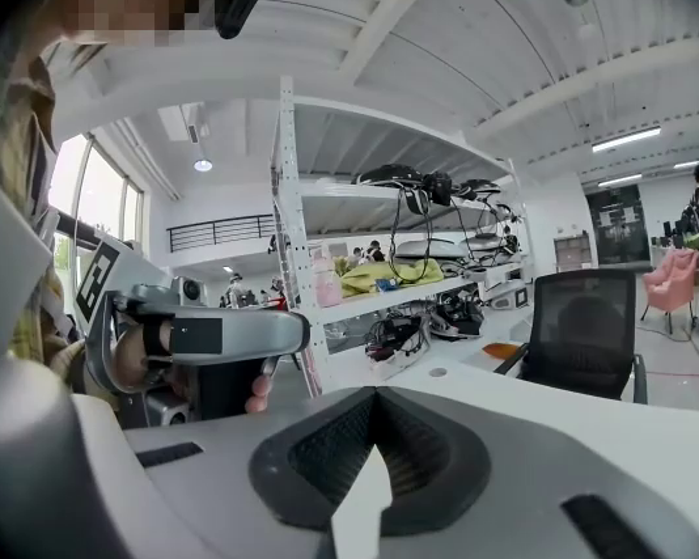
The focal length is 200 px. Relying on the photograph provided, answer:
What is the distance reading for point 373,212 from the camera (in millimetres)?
984

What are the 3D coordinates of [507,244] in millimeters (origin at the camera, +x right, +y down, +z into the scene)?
(1198, -287, 1226)

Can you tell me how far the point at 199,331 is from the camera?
0.295 ft

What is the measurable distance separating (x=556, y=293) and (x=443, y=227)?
1101 mm

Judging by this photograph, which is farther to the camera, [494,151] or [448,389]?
[494,151]

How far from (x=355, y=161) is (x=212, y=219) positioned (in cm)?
628.0

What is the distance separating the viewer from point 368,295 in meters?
0.809

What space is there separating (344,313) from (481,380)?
0.465 m

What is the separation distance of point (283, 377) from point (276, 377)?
81 millimetres

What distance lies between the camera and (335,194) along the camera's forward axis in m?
0.667

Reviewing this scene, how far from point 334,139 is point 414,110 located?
1.388 meters

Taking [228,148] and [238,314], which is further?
[228,148]

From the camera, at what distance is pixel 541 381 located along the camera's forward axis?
1.939ft

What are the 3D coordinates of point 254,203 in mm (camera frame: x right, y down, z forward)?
(-3122, -2468, 6046)

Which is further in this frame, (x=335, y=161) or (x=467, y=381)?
(x=335, y=161)

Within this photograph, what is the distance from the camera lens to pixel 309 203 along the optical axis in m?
0.717

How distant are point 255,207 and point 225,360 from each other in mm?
7097

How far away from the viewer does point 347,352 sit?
3.905 feet

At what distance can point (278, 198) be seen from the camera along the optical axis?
3.689 feet

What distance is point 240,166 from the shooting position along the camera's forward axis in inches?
216.32

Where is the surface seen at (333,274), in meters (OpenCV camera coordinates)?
(-0.056, -0.018, 0.676)

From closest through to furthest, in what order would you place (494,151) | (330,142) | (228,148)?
(330,142) < (494,151) < (228,148)

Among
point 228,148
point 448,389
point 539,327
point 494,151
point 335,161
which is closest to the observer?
point 448,389
